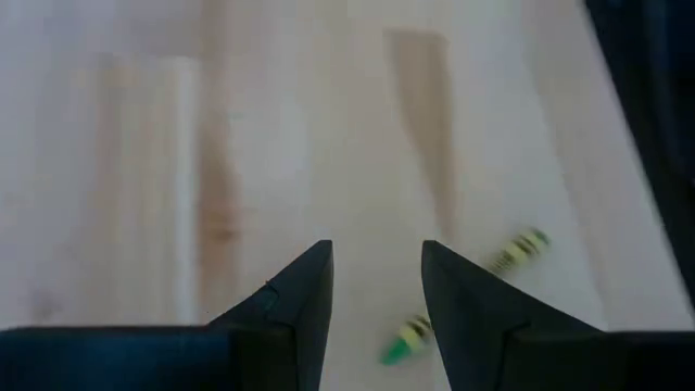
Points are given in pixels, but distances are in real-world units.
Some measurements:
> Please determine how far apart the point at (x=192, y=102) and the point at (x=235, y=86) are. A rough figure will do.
about 21mm
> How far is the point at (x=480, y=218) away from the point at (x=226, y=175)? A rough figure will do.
about 119mm
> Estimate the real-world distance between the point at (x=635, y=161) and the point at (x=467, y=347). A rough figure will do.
about 193mm
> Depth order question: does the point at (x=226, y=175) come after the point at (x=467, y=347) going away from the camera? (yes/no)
yes
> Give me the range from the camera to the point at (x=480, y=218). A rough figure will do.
about 169mm
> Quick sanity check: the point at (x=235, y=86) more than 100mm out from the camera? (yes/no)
yes
